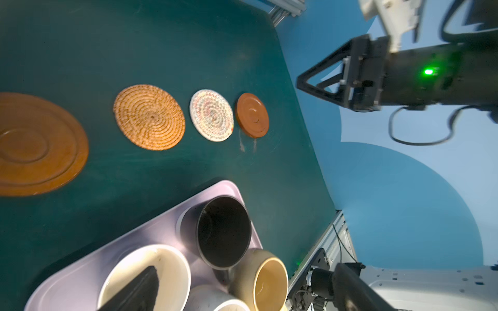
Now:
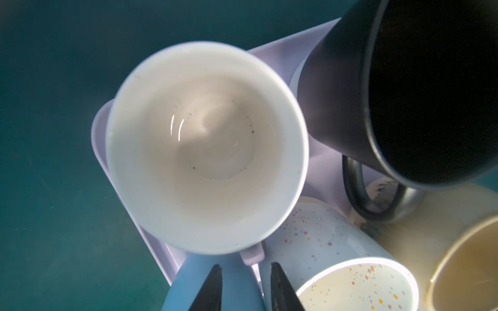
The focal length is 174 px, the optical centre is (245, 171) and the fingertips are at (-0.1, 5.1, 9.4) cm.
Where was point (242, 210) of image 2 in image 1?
out of view
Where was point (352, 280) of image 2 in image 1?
out of view
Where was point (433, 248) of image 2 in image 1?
[250, 283]
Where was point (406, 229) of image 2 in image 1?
[240, 281]
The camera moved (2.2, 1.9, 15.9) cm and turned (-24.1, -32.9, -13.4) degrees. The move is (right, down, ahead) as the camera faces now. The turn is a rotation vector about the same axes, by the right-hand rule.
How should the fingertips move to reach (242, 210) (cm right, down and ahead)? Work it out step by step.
In image 1: out of view, so can't triangulate
Estimated depth ≈ 10.6 cm
Right of the camera ≈ -0.2 cm
Down from the camera ≈ 2.2 cm
Offset = (right, down, depth) - fingertips = (-0.2, 2.2, 10.6) - (-0.1, 5.1, 9.4) = (-0.1, -2.9, 1.2) cm
Would the fingertips close on that exact spot? no
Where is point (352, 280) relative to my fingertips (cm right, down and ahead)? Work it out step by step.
In image 1: out of view, so can't triangulate
Estimated depth ≈ 14.9 cm
Right of the camera ≈ 9.2 cm
Down from the camera ≈ 8.7 cm
Offset = (right, down, depth) - fingertips = (9.2, 8.7, 14.9) - (-0.1, 5.1, 9.4) = (9.3, 3.6, 5.5) cm
Would the fingertips close on that exact spot? no
